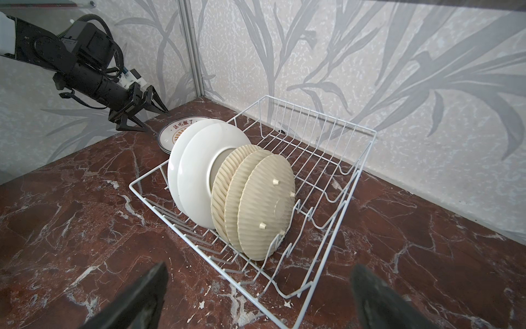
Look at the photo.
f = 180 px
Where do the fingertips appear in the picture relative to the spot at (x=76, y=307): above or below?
The fingertips appear above the spot at (x=76, y=307) in the picture.
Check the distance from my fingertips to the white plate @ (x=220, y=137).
281mm in a straight line.
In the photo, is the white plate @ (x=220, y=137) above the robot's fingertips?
Yes.
